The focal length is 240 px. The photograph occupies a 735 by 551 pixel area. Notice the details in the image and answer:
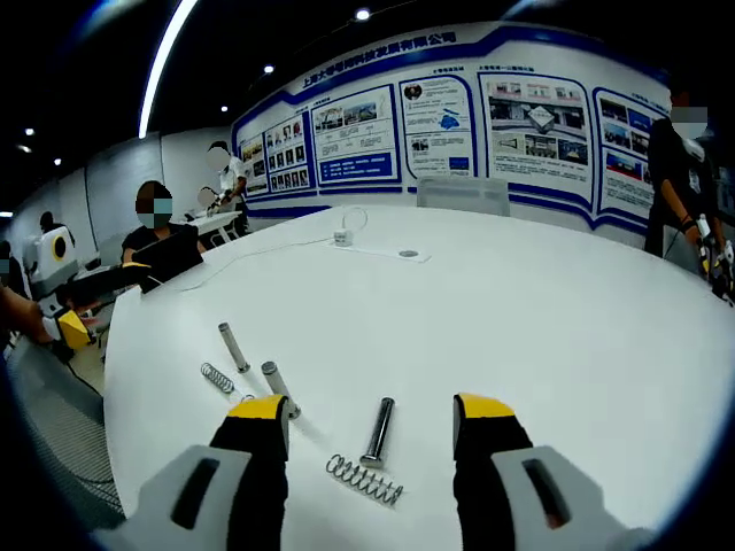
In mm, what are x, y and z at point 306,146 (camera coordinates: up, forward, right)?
(1792, 2696, -854)

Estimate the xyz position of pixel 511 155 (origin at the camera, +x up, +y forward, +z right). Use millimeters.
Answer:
(1052, 1530, 1142)

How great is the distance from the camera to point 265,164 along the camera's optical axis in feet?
10.863

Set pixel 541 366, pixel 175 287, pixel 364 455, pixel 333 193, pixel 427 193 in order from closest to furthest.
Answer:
pixel 364 455 < pixel 541 366 < pixel 175 287 < pixel 427 193 < pixel 333 193

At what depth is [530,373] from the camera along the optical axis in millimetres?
185

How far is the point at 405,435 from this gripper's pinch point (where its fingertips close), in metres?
0.062

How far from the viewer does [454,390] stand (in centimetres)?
18.6

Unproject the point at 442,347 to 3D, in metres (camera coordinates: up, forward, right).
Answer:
(-0.066, 0.240, 0.074)

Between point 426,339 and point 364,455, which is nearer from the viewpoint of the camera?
point 364,455

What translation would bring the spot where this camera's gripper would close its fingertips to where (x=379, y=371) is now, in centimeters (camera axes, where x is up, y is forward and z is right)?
(-2.1, 9.3, 0.3)

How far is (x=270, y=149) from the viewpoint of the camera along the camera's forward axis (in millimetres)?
3106

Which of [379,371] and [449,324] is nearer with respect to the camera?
[379,371]

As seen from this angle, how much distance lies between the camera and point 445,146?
5.993 ft

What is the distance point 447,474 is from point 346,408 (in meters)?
0.098

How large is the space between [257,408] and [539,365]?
0.799 ft

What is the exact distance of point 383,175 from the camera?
2.320m

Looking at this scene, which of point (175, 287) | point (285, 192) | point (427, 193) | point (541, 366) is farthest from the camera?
point (285, 192)

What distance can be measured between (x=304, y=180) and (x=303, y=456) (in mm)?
3340

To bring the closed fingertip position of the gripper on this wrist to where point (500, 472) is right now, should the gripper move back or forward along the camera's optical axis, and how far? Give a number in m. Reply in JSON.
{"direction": "back", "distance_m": 0.080}

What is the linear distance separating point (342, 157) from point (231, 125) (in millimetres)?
3229

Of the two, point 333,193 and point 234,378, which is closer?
point 234,378

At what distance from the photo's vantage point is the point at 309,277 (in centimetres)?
42.8

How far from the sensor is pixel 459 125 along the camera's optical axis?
5.431 feet

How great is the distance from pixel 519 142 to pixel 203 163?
4973 mm

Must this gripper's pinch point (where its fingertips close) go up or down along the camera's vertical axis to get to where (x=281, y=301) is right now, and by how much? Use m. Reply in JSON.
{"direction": "up", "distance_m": 0.035}

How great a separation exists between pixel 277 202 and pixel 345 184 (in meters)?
1.530

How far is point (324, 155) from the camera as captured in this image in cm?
260.3
